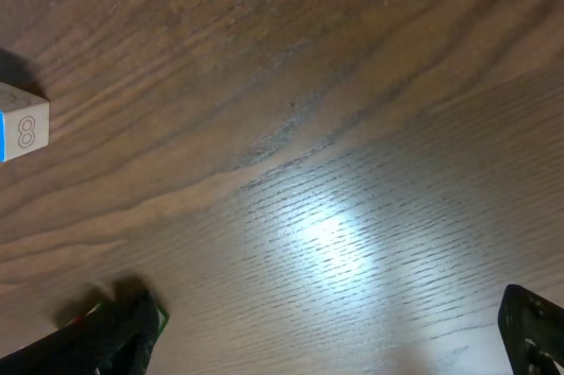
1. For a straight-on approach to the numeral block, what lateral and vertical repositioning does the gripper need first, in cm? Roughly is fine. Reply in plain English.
Shift it 16cm left and 3cm up.
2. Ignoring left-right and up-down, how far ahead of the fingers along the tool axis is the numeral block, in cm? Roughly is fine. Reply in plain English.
The numeral block is 11cm ahead.
